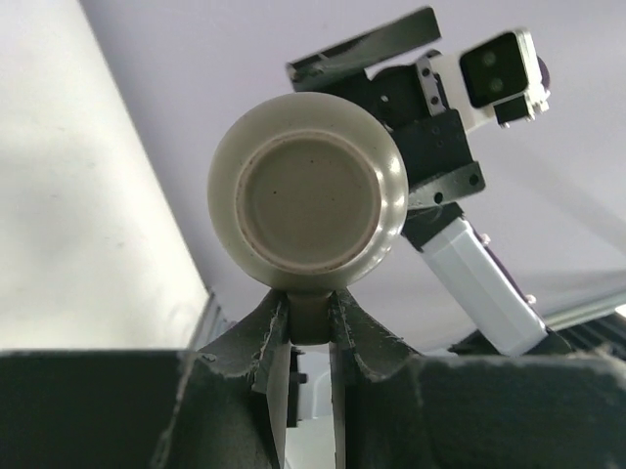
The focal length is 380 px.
<question>For this photo, is the spot at pixel (x=25, y=304) or the spot at pixel (x=584, y=149) closer to the camera?</question>
<answer>the spot at pixel (x=25, y=304)</answer>
<question>What is the distance between the camera and the spot at pixel (x=324, y=362)?</question>
<answer>17.3 in</answer>
<question>How far does the spot at pixel (x=324, y=362) sit from the spot at pixel (x=584, y=149)?</question>
<answer>23.2 in</answer>
<question>What's the range from the camera to the spot at pixel (x=404, y=21)?</question>
<answer>9.2 in</answer>
<question>How far back from the lens is the spot at pixel (x=414, y=64)?</question>
<answer>10.5 in</answer>
